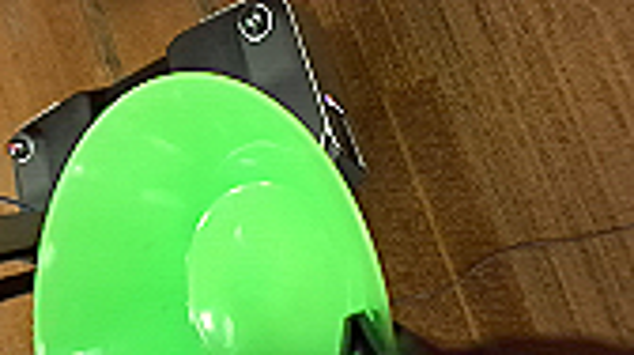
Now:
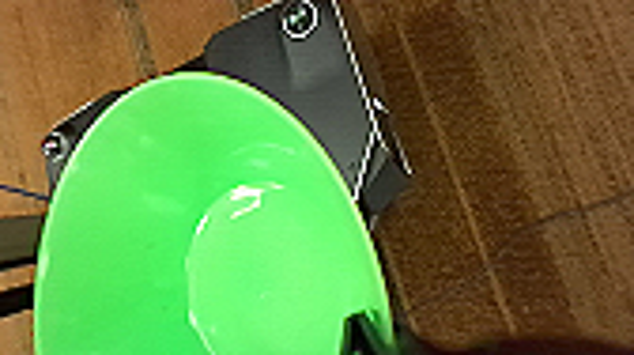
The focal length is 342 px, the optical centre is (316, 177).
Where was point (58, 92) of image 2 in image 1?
hidden
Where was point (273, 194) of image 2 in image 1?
moved
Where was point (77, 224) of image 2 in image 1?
moved
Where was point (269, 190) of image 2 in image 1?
moved
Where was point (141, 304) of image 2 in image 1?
moved
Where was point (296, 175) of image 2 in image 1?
moved
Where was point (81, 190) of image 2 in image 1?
moved
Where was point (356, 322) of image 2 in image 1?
on the gripper
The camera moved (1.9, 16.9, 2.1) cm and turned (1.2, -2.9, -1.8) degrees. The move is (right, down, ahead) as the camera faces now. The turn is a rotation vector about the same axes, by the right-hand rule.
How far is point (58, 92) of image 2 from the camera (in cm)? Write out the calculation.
Same point in image 1: hidden, so can't triangulate
Estimated depth ≈ 103.4 cm
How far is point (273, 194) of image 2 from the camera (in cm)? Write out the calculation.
Same point in image 1: it moved, so can't triangulate
Estimated depth ≈ 17.5 cm
